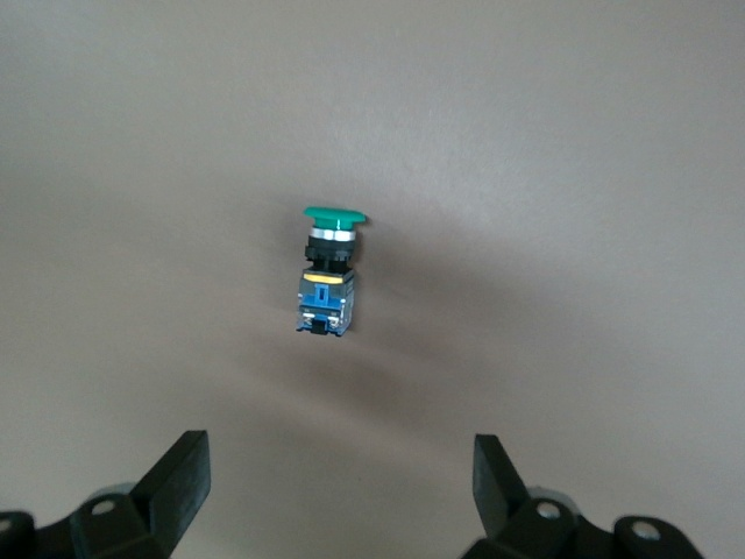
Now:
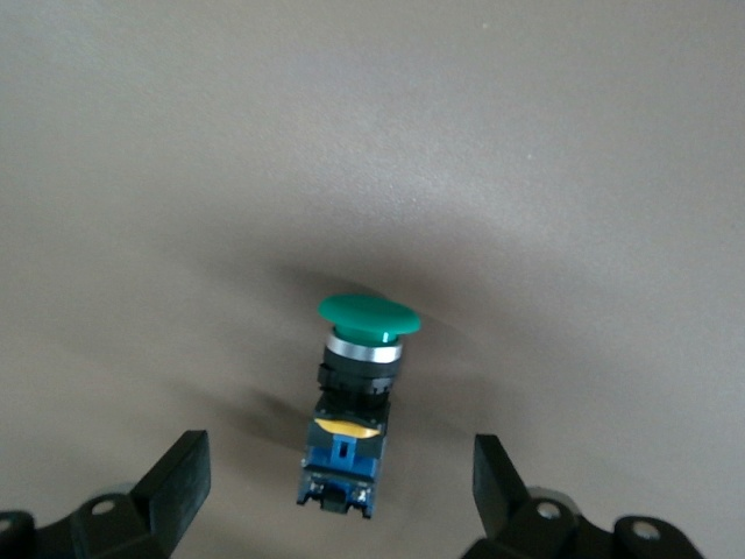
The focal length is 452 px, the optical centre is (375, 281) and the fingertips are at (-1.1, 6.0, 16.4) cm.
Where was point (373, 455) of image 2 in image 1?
[339, 297]
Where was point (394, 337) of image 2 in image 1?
[349, 225]
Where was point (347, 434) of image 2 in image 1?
[322, 282]
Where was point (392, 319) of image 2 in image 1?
[347, 214]
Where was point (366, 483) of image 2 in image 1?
[336, 314]
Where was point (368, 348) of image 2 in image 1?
[332, 231]
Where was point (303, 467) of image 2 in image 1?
[298, 308]
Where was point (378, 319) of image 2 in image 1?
[338, 214]
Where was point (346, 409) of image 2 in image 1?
[322, 269]
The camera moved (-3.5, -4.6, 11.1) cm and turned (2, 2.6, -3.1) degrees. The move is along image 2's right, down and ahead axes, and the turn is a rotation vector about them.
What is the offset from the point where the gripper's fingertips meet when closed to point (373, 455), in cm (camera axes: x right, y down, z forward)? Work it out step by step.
In image 1: (339, 297)
Lens distortion: small
Corrected for the turn = (339, 297) rotated by (-2, -2.6, 3.1) degrees = (317, 310)
Shift in y = 310 − 455 = -145 px
Pixels from centre = 310 − 281 = 29 px
Depth = (focal length × move down − pixels from centre × move ahead) ÷ shift = (452 × (-4.6) − 29 × 11.1) ÷ (-145) = (-2079.2 − 321.9) ÷ (-145) = -2401.1 ÷ (-145) = 16.6 cm
Right of the camera = (x − centre x) × depth ÷ focal length = (373 − 375) × 16.6 ÷ 452 = -0.1 cm
Down from the camera = (y − centre y) × depth ÷ focal length = (455 − 281) × 16.6 ÷ 452 = 6.4 cm
Offset = (right, down, depth) − fingertips = (-0.1, 6.4, 16.6) − (-1.1, 6.0, 16.4) = (1.0, 0.4, 0.2) cm
Between the fingers? yes
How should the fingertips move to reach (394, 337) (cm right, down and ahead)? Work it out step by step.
In image 1: (349, 225)
Lens distortion: small
Corrected for the turn = (349, 225) rotated by (-2, -2.6, 3.1) degrees = (331, 239)
Shift in y = 239 − 337 = -98 px
Pixels from centre = 239 − 281 = -42 px
Depth = (focal length × move down − pixels from centre × move ahead) ÷ shift = (452 × (-4.6) − (-42) × 11.1) ÷ (-98) = (-2079.2 − (-466.2)) ÷ (-98) = -1613 ÷ (-98) = 16.5 cm
Right of the camera = (x − centre x) × depth ÷ focal length = (394 − 375) × 16.5 ÷ 452 = 0.7 cm
Down from the camera = (y − centre y) × depth ÷ focal length = (337 − 281) × 16.5 ÷ 452 = 2.0 cm
Offset = (right, down, depth) − fingertips = (0.7, 2.0, 16.5) − (-1.1, 6.0, 16.4) = (1.8, -4.0, 0.1) cm
Between the fingers? no
